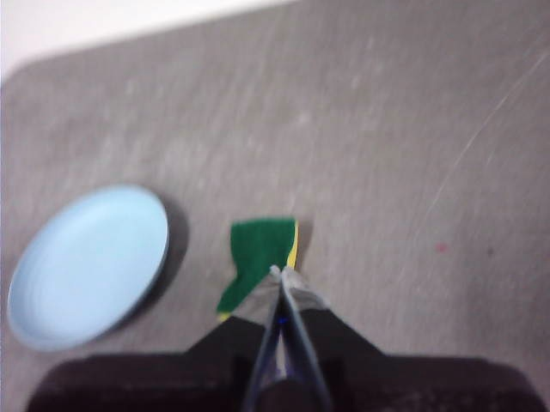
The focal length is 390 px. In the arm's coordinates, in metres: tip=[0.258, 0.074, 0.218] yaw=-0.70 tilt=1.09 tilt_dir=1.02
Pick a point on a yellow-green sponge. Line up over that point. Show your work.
Yellow-green sponge: pixel (258, 258)
Going straight down, the gripper lands: below the picture
Gap right in the picture ≈ -0.072 m
Gap up in the picture ≈ 0.125 m
Picture right, in the arm's axes = (cos(yaw), sin(yaw)) = (cos(-0.70), sin(-0.70)) = (0.765, -0.644)
Picture up, in the arm's axes = (-sin(yaw), cos(yaw)) = (0.644, 0.765)
Move = gap right × picture right + gap up × picture up = -0.072 × (0.765, -0.644) + 0.125 × (0.644, 0.765) = (0.025, 0.142) m
Target = tip + move = (0.258, 0.074) + (0.025, 0.142) = (0.283, 0.216) m
Distance to move = √(0.025² + 0.142²) = 0.144 m
Lined up before moving (within 0.02 m)? 0.144 ≥ 0.02, so no
